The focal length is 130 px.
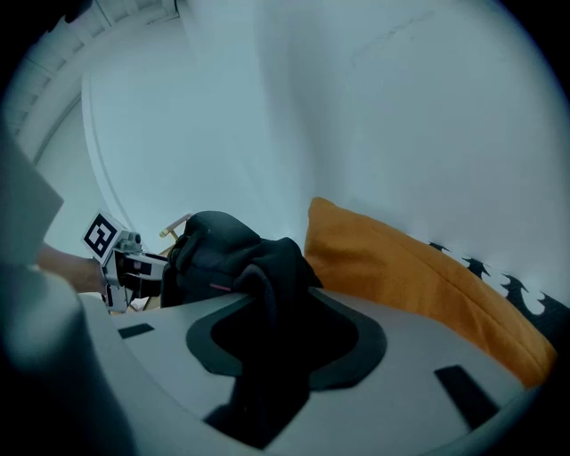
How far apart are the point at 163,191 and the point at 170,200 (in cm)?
7.3

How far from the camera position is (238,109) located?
550mm

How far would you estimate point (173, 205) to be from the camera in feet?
2.29

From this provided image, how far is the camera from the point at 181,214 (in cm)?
73.3

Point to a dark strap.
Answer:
[268, 294]

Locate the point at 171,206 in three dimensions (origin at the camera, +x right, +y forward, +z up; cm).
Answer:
(-71.9, 69.4, 12.1)

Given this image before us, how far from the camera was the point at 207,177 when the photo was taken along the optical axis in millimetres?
737

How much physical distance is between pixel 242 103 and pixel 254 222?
0.71 meters

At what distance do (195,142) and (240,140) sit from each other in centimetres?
27.6

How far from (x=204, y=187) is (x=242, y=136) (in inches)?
15.06

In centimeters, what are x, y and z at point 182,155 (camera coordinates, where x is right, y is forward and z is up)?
(-62.4, 63.9, 42.1)

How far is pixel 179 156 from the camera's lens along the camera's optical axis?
0.63 m

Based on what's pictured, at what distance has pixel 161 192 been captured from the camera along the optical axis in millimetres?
648

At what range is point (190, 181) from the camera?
2.304 ft

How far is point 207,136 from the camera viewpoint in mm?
666
